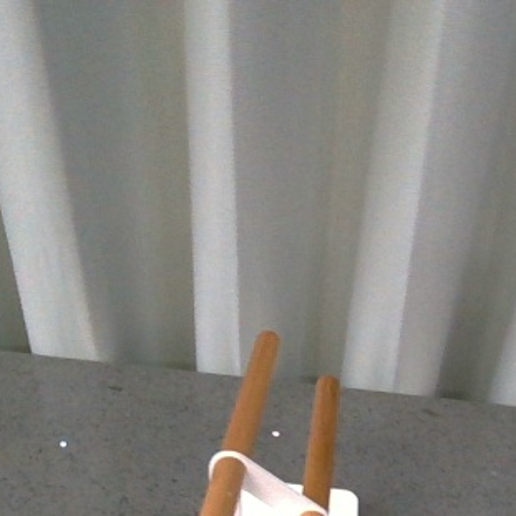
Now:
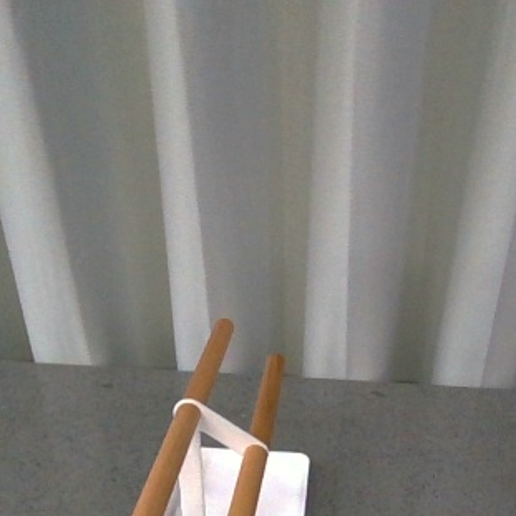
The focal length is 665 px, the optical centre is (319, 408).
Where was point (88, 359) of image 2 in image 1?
[94, 354]
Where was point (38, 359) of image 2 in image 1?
[36, 350]
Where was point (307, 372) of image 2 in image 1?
[348, 382]
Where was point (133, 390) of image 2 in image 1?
[146, 396]
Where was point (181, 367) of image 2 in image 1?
[202, 368]
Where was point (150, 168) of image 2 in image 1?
[177, 134]
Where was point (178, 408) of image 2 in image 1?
[216, 464]
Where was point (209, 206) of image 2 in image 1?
[248, 185]
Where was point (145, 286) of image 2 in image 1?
[164, 273]
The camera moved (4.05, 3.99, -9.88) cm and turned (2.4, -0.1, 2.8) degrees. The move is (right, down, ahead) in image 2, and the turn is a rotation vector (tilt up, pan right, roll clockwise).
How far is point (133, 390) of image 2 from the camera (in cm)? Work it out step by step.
Same point in image 1: (146, 396)
Lens distortion: small
Corrected for the turn = (146, 396) rotated by (-2.4, 0.1, -2.8) degrees = (147, 432)
Shift in y = 432 - 390 = 42 px
Pixels from centre = 432 - 408 = 24 px
Depth = (focal length * move down - pixels from centre * move ahead) / shift = (665 * 3.99 - 24 * (-9.88)) / 42 = (2653.35 - (-237.12)) / 42 = 2890.47 / 42 = 68.8 cm
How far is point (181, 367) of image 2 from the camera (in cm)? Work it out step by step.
Same point in image 1: (202, 368)
Lens distortion: small
Corrected for the turn = (202, 368) rotated by (-2.4, 0.1, -2.8) degrees = (202, 402)
Shift in y = 402 - 367 = 35 px
Pixels from centre = 402 - 408 = -6 px
Depth = (focal length * move down - pixels from centre * move ahead) / shift = (665 * 3.99 - (-6) * (-9.88)) / 35 = (2653.35 - 59.28) / 35 = 2594.07 / 35 = 74.1 cm
